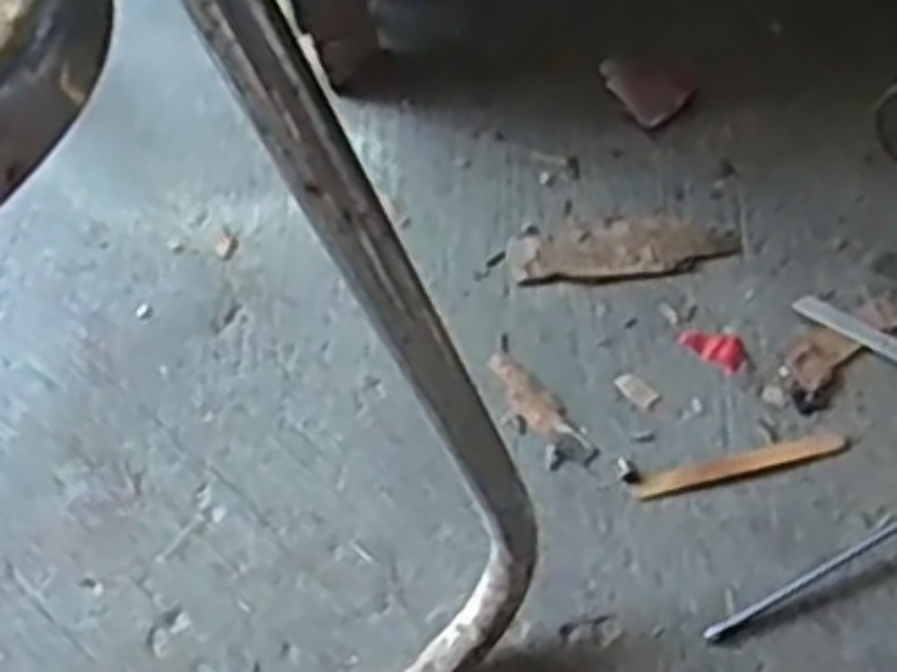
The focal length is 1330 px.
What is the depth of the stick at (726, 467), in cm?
66.6
